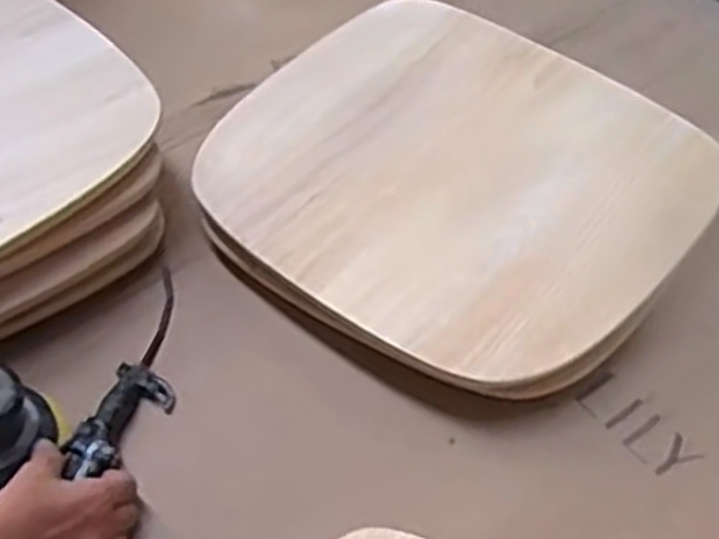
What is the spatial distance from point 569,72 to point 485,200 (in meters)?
0.220

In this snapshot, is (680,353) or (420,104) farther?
(420,104)

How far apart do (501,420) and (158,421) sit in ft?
0.936

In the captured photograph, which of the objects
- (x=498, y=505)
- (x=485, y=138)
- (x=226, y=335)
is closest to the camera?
(x=498, y=505)

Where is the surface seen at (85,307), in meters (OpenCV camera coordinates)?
(-0.246, 0.034, 0.895)

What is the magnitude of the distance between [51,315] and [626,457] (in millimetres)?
511

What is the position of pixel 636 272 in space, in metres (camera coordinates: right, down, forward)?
(0.239, 0.003, 0.850)

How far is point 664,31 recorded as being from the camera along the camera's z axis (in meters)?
1.170

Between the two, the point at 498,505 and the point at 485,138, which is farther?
the point at 485,138

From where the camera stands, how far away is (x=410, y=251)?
86.8cm

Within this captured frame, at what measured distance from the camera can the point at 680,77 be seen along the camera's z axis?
1.109 m

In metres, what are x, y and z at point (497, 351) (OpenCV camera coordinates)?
(0.111, 0.066, 0.800)

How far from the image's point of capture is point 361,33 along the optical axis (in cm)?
106.0

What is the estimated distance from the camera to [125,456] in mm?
792

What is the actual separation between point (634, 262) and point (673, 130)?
0.196 metres

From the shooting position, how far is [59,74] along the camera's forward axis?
94.7 centimetres

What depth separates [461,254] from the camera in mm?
866

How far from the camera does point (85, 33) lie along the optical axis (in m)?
0.968

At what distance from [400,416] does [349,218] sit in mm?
186

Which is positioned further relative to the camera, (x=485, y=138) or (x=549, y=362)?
(x=485, y=138)

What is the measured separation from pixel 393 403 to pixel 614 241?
0.243m

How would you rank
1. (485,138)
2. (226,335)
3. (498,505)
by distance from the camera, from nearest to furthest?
(498,505) < (226,335) < (485,138)

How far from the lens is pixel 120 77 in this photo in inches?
36.20
